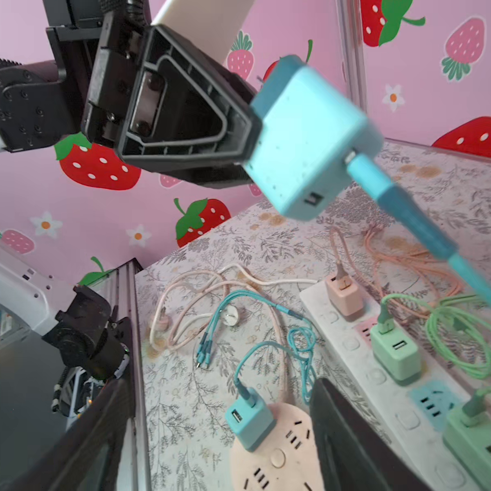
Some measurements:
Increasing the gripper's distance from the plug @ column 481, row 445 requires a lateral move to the left.
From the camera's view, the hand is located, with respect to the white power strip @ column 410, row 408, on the left.
